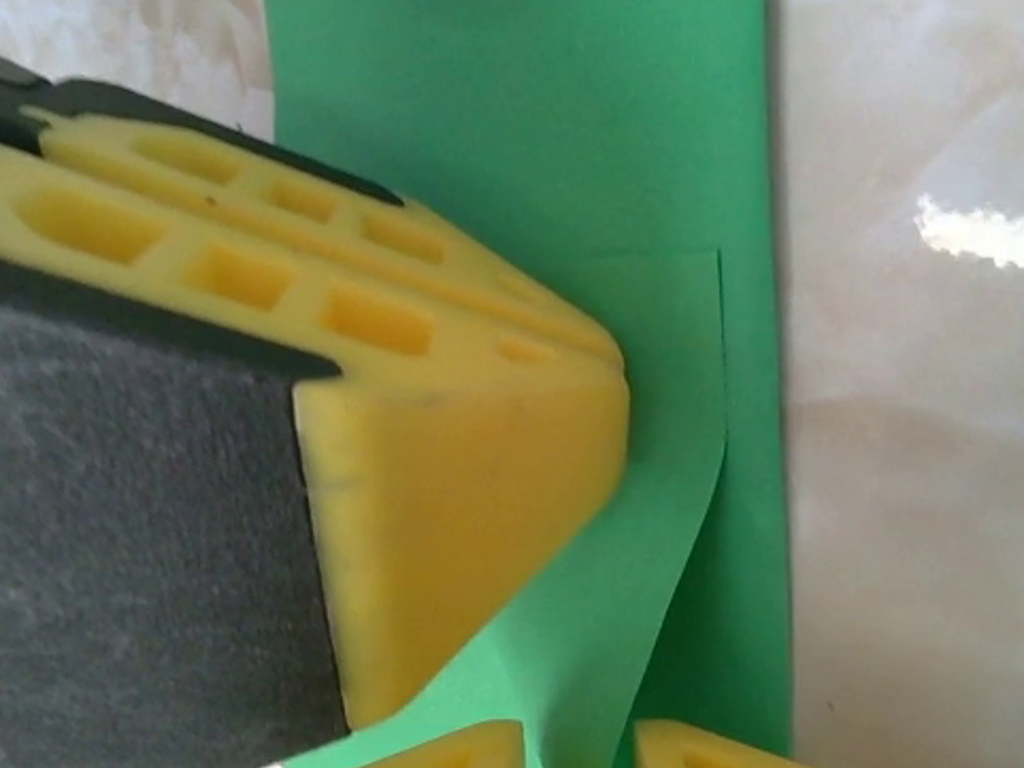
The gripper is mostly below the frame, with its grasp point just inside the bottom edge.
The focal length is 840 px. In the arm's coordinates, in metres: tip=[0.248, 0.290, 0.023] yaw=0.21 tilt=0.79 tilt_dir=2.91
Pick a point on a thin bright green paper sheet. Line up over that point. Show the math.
Thin bright green paper sheet: pixel (548, 81)
Going straight down, the gripper lands at: (628, 731)
Gap right in the image ≈ -0.015 m
Gap up in the image ≈ 0.078 m
Image right, in the arm's axes = (cos(yaw), sin(yaw)) = (cos(0.21), sin(0.21)) = (0.978, 0.208)
Image up, in the arm's axes = (-sin(yaw), cos(yaw)) = (-0.208, 0.978)
Move = gap right * image right + gap up * image up = -0.015 * (0.978, 0.208) + 0.078 * (-0.208, 0.978) = (-0.031, 0.073) m
Target = tip + move = (0.248, 0.290) + (-0.031, 0.073) = (0.217, 0.363) m
Length of the move = sqrt((-0.031)^2 + 0.073^2) = 0.079 m
Lined up before moving (within 0.02 m)? 0.079 >= 0.02, so no
